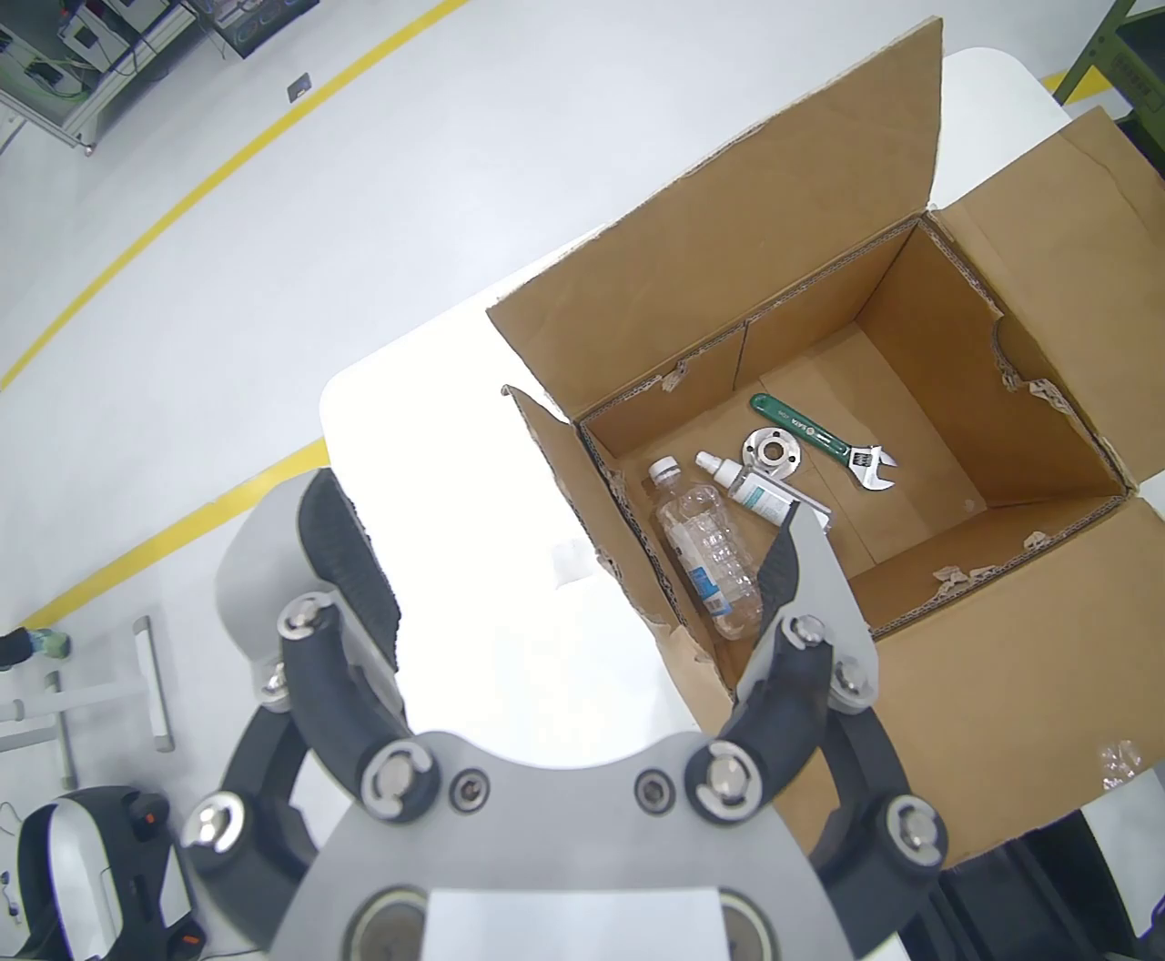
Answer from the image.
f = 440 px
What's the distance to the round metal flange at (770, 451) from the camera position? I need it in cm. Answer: Looks like 44.9 cm.
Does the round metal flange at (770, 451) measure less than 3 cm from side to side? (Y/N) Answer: N
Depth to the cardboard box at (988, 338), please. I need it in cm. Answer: Maybe 30.3 cm.
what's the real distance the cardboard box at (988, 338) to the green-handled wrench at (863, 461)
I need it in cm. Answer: Best guess: 15.1 cm.
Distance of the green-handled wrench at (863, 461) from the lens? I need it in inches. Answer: It's about 16.8 in away.
